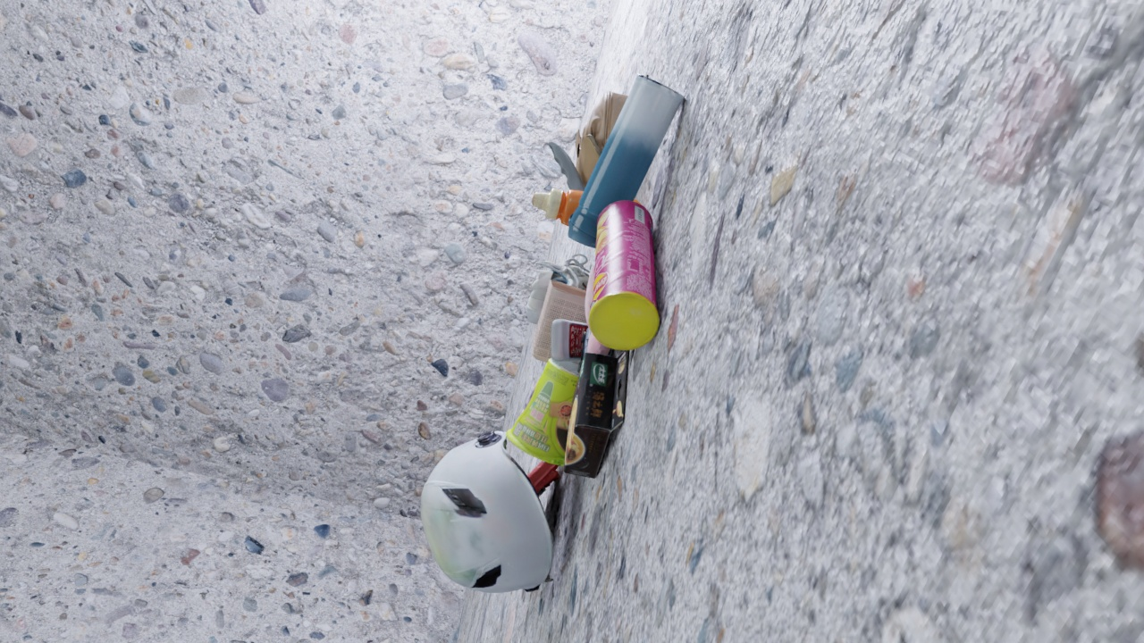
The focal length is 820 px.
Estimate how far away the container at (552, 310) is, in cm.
122.5
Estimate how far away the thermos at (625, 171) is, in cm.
102.3
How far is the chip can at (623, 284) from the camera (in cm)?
91.6
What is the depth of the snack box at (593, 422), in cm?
98.1
